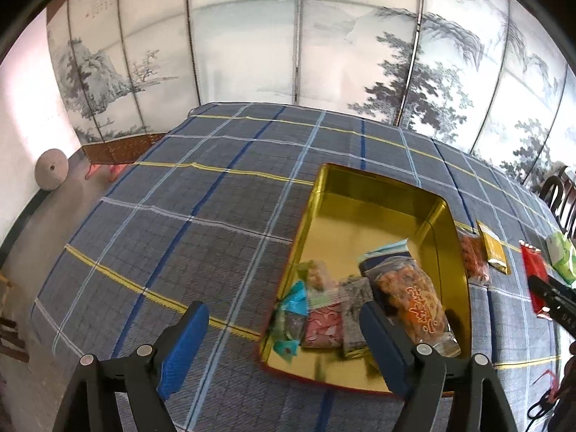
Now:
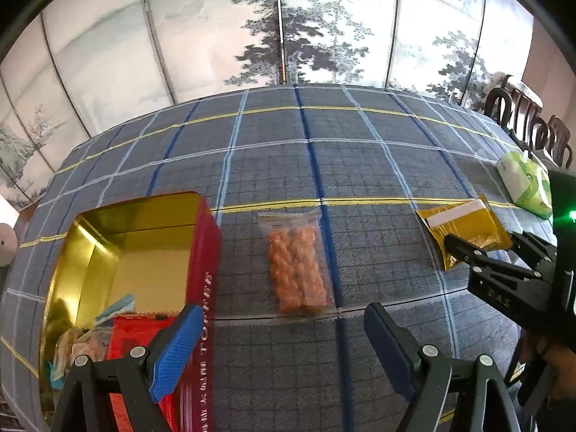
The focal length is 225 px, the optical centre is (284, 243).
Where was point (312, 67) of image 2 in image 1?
[422, 120]
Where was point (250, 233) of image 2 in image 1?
hidden
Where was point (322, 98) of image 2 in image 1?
[453, 158]
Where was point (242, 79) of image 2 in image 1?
[363, 109]
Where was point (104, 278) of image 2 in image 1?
[336, 226]
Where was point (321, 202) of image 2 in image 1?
[473, 230]
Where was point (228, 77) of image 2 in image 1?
[353, 102]
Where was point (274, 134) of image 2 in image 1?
[437, 176]
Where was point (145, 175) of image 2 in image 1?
[348, 162]
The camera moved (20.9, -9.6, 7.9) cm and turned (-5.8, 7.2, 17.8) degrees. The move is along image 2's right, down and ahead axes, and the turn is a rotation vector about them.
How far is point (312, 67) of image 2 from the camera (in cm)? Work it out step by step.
In image 1: (422, 120)
Lens distortion: too large to triangulate
Depth by eye ≈ 69.0 cm
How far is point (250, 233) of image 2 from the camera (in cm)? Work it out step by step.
In image 1: hidden, so can't triangulate
Depth by eye ≈ 20.1 cm
